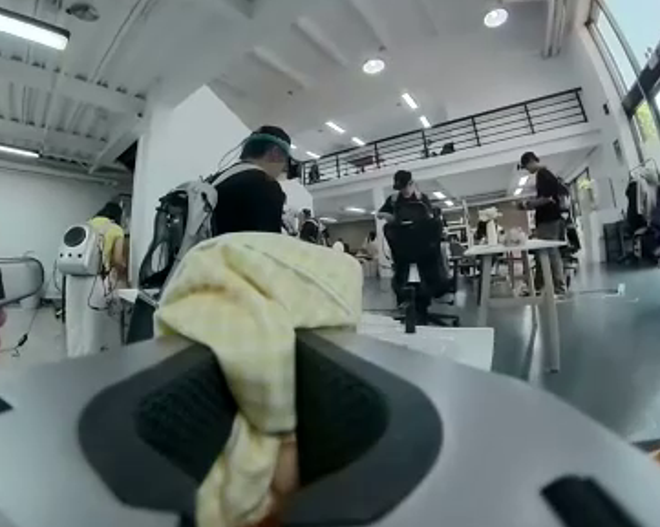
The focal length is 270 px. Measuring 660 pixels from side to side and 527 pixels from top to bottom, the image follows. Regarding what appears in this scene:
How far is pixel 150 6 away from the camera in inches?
45.61

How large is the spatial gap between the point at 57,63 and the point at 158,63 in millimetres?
1101

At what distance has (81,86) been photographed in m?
1.747

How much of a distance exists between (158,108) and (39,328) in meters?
3.403

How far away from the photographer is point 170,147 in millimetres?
2489

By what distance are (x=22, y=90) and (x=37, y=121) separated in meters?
0.918

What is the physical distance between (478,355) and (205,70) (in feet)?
8.340

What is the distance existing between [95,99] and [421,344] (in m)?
3.553

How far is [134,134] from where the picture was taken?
2.741m

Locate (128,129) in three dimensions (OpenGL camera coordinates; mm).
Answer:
(-2511, 1597, -2583)

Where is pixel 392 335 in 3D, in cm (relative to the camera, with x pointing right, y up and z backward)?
(24.5, -28.5, -113.4)

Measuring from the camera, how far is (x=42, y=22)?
2.414 ft

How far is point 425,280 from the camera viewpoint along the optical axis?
243.1 cm

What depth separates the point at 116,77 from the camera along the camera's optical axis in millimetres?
1861

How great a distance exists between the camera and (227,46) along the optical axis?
1.562 m

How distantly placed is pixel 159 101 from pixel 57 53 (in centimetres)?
118.3

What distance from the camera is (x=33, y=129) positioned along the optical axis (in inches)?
88.98

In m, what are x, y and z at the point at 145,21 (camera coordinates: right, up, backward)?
(-1.387, 1.838, -1.279)
